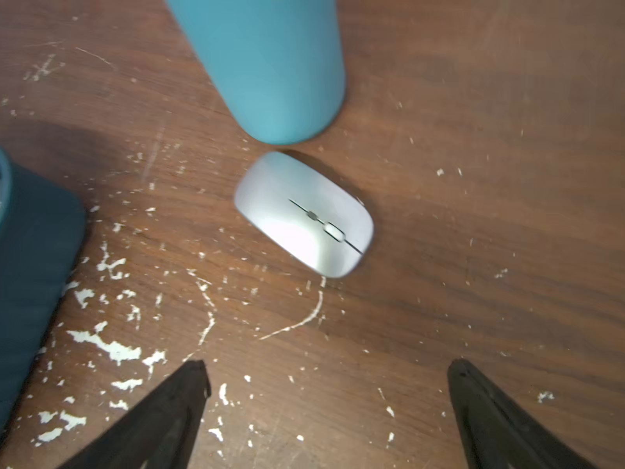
closer one? the mouse at x=302, y=213 / the vase at x=270, y=61
Answer:
the vase
Is the surface at x=620, y=68 further back in the scene than the surface at x=100, y=30? Yes or no?
Answer:
no
Estimate the distance that separates the mouse at x=302, y=213 and the vase at x=270, y=61. Report lengths in centimeters.
Answer:
about 8.8 cm
depth of the surface at x=481, y=92
Report lengths in centimeters.
Answer:
about 20.9 cm
Guess how far the surface at x=159, y=444 is from the lens. Report lengths in centimeters.
Answer:
about 7.2 cm
